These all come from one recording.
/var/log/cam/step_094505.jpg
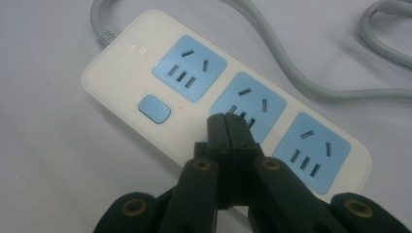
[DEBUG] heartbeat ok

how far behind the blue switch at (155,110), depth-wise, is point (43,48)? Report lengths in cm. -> Something like 4.0 centimetres.
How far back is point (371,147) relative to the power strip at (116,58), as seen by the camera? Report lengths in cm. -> Estimated 2.0 centimetres.
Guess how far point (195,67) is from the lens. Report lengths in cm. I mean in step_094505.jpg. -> Point (195,67) sits about 12.8 centimetres away.
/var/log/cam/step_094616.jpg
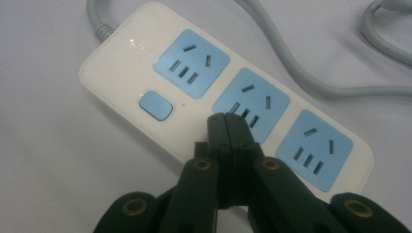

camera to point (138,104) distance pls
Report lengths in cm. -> It's roughly 11.7 centimetres from the lens.
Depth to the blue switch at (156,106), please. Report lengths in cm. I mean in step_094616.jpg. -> I'd estimate 11.7 centimetres.
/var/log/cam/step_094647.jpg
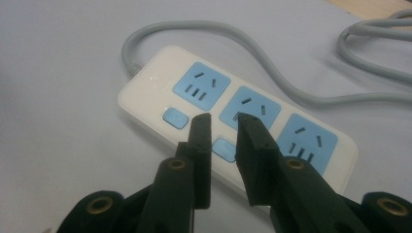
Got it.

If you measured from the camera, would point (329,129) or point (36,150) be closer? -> Point (329,129) is the nearer one.
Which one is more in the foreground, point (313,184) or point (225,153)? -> Point (313,184) is closer to the camera.
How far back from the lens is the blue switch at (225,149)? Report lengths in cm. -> It's roughly 14.1 centimetres from the lens.
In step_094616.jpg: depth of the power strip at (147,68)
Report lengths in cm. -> About 12.2 centimetres from the camera.
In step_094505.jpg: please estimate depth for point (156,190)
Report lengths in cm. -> 13.5 centimetres, roughly.
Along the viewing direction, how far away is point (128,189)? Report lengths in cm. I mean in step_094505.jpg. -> 13.5 centimetres or so.
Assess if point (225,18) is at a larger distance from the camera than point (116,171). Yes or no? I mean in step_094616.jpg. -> yes
